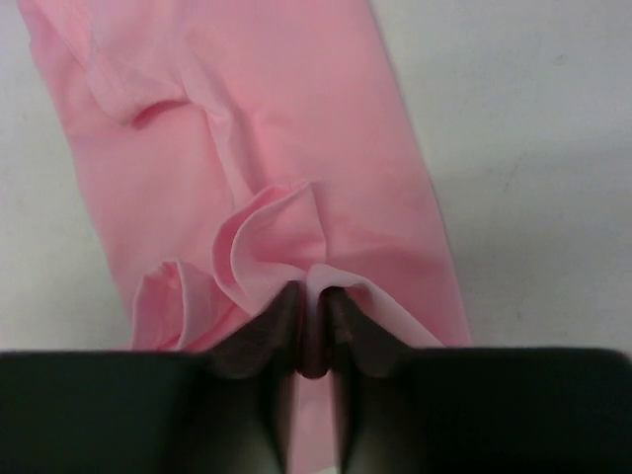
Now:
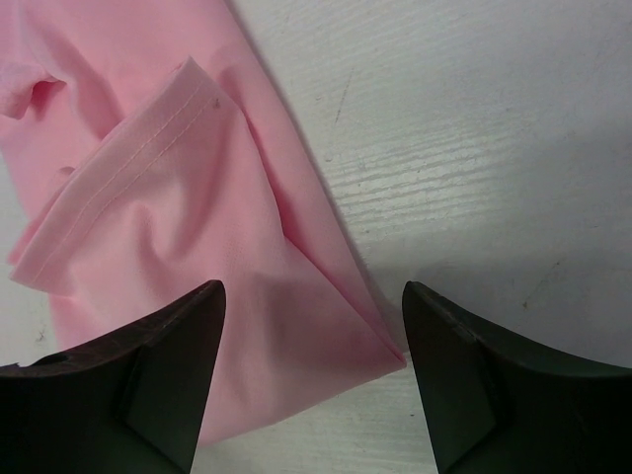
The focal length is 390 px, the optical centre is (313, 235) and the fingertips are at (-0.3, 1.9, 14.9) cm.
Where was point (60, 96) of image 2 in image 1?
[174, 114]
